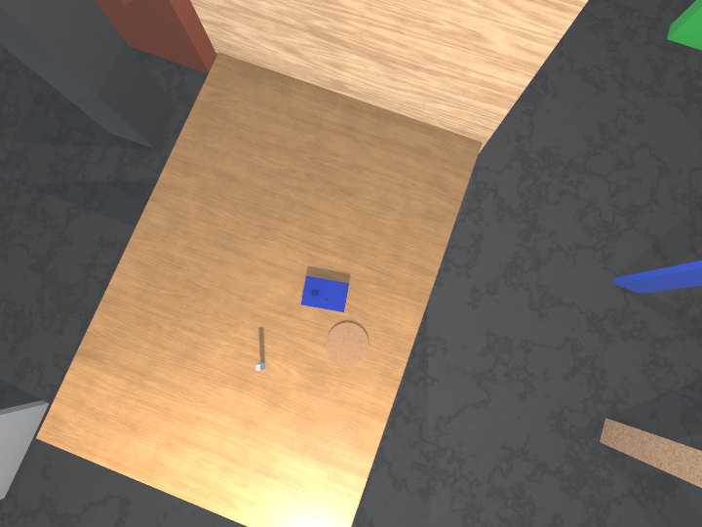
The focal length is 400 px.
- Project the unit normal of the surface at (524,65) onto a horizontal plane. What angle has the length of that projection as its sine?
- 90°
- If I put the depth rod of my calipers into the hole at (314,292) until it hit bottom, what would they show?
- 9mm
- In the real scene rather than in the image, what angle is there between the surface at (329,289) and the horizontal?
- 0°
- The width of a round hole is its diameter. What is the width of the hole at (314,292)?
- 20mm
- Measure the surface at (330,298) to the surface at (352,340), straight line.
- 118mm
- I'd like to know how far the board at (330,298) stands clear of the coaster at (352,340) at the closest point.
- 25mm
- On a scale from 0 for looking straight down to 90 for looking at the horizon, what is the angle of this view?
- 9°
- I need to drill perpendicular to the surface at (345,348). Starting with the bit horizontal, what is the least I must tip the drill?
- 90°
